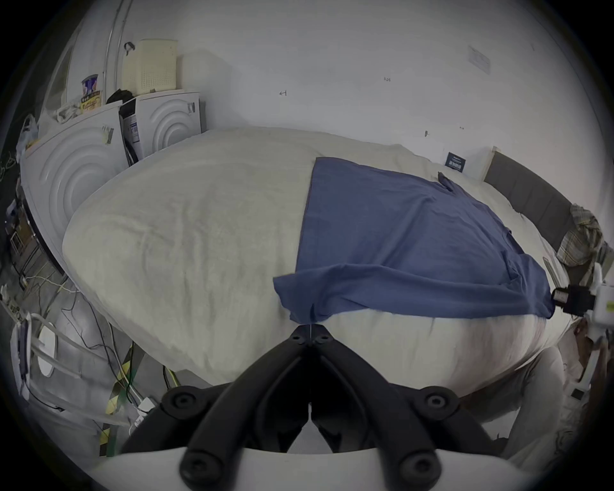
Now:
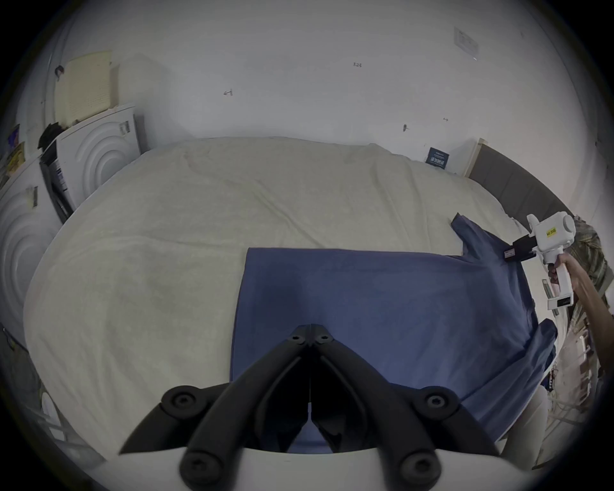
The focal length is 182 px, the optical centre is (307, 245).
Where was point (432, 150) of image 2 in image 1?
[450, 154]
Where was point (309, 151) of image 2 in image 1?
[347, 141]
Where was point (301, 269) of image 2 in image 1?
[345, 178]
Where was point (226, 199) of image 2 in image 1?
[294, 152]
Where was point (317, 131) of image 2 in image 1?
[353, 131]
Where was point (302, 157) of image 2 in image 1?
[342, 143]
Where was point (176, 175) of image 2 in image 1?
[250, 140]
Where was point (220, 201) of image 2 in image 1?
[290, 152]
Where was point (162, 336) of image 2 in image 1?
[258, 190]
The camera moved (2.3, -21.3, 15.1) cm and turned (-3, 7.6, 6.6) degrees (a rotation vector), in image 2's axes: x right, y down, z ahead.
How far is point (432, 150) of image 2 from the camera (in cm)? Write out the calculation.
Match in image 1: (450, 154)
Lens distortion: too large to triangulate
Depth ~ 87.2 cm
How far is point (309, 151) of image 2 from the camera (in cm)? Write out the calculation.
Match in image 1: (347, 141)
Lens distortion: too large to triangulate
Depth ~ 63.4 cm
